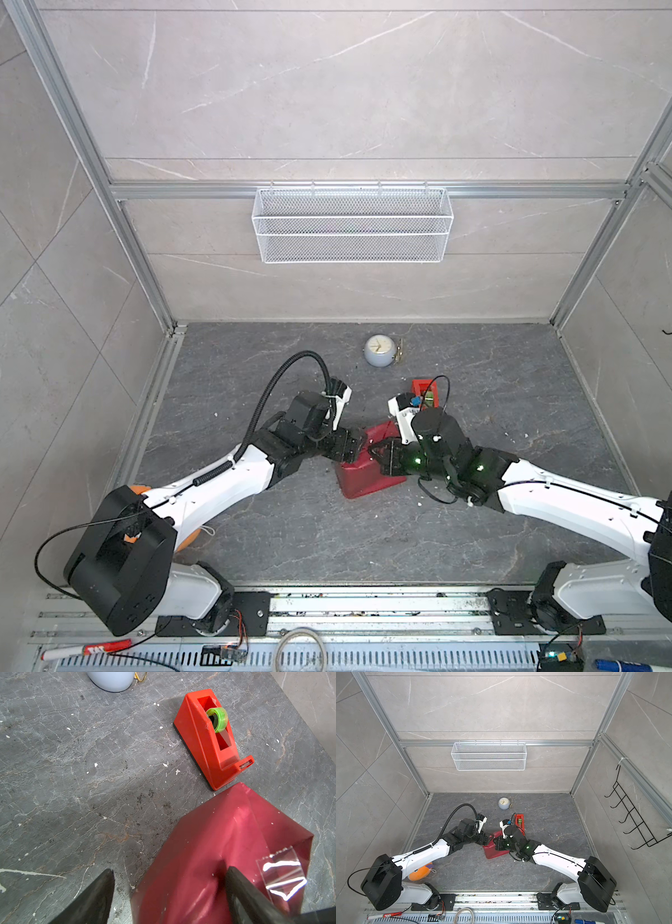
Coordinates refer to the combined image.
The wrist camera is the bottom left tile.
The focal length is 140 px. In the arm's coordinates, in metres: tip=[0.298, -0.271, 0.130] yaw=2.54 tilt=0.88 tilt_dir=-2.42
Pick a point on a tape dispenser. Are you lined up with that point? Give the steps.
Tape dispenser: at (201, 739)
Spot straight below the gripper: (168, 878)
Error right in the image ~ 0.080 m
Error up in the image ~ 0.185 m
Image right, in the arm's axes = (cos(yaw), sin(yaw)) = (cos(2.54), sin(2.54)) = (-0.824, 0.566)
Image up, in the arm's axes = (-sin(yaw), cos(yaw)) = (-0.566, -0.824)
Move = error right * image right + error up * image up = 0.080 * (-0.824, 0.566) + 0.185 * (-0.566, -0.824) = (-0.171, -0.107) m
Goal = tip + move = (0.298, -0.271) + (-0.171, -0.107) = (0.127, -0.378) m
Length of the move = sqrt((-0.171)**2 + (-0.107)**2) = 0.202 m
Lined up (within 0.02 m)? 0.202 >= 0.02, so no
